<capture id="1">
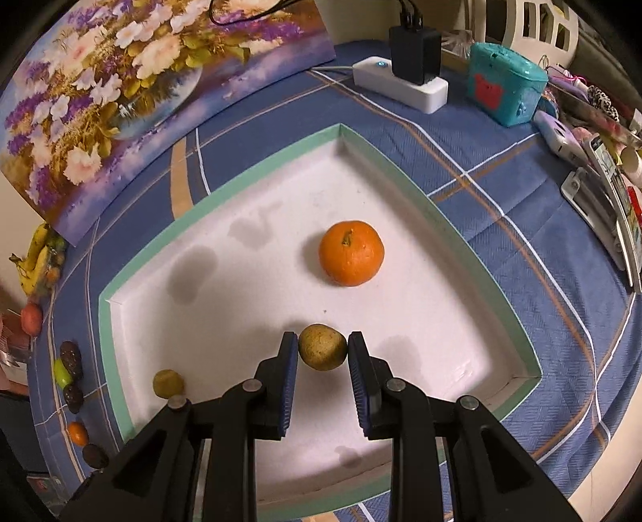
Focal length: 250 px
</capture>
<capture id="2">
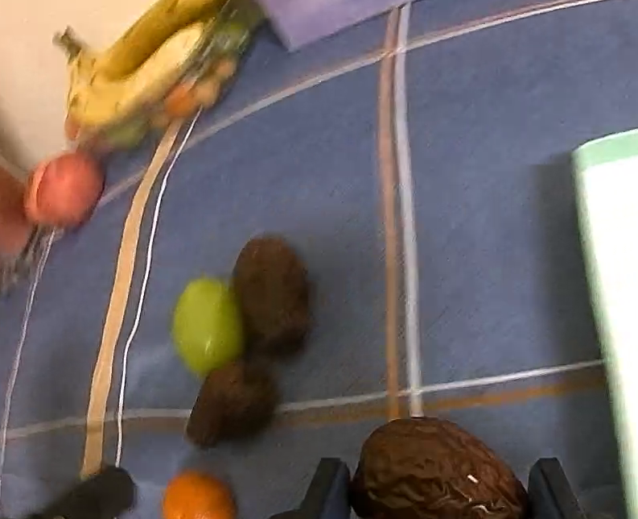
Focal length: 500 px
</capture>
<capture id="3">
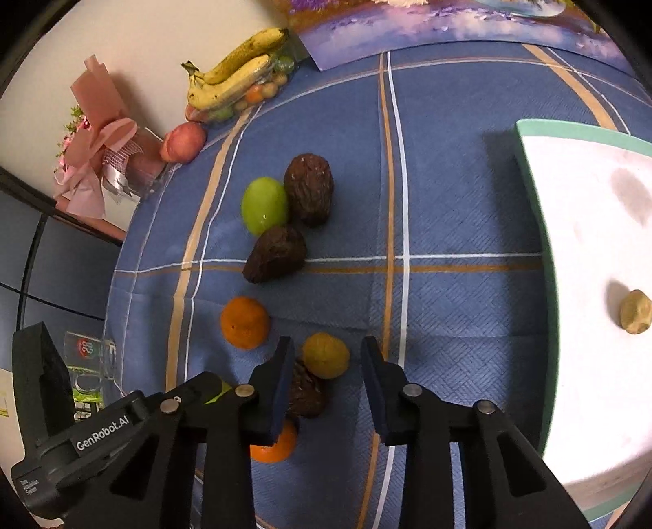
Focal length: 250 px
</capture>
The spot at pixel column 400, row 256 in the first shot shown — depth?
15.9 cm
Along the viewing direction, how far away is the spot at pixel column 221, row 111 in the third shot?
32.5 cm
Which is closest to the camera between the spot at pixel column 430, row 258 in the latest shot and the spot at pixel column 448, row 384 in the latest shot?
the spot at pixel column 448, row 384 in the latest shot
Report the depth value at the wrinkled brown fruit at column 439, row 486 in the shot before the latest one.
9.8 cm
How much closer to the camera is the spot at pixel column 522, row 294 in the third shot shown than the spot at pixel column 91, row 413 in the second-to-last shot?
21.5 cm
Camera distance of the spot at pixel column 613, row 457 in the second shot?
13.5 cm
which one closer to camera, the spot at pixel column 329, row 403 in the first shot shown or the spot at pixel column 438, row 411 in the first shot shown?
the spot at pixel column 438, row 411 in the first shot shown
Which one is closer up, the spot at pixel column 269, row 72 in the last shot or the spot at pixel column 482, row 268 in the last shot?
the spot at pixel column 482, row 268 in the last shot
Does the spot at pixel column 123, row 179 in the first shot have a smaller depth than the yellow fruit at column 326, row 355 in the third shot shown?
no
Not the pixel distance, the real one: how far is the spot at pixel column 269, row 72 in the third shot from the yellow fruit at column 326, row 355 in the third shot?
37.8 cm
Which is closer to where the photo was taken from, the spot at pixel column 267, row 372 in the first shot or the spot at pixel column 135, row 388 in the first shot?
the spot at pixel column 267, row 372 in the first shot
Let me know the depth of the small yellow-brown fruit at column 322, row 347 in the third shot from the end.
11.8 cm
